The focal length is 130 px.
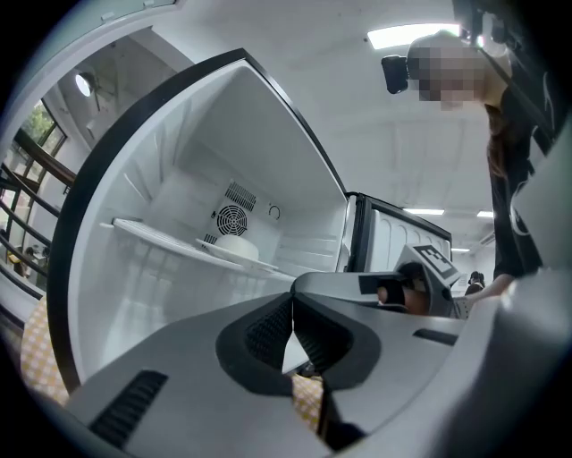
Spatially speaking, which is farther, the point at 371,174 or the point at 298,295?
the point at 371,174

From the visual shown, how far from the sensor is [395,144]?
1982 mm

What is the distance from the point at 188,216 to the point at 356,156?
3.281 metres

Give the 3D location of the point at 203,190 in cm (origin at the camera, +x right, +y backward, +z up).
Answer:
(-19.0, -26.5, 8.6)

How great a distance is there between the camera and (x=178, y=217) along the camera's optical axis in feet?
0.749

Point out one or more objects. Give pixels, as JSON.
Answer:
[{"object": "plate", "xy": [229, 254]}]

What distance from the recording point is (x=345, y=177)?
318.8cm

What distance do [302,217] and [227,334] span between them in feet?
1.243

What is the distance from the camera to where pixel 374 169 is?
269.8 cm

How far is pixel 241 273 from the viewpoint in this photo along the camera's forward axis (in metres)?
0.346

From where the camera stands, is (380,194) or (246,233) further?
(380,194)

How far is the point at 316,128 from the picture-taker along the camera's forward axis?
2.204 metres

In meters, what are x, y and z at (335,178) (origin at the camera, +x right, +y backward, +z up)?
(0.107, -0.290, 0.115)

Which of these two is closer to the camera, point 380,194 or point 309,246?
point 309,246

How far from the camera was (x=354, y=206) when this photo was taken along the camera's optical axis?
1.129 feet

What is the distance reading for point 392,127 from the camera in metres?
1.728

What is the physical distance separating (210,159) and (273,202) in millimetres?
219

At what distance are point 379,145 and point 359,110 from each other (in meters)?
0.827
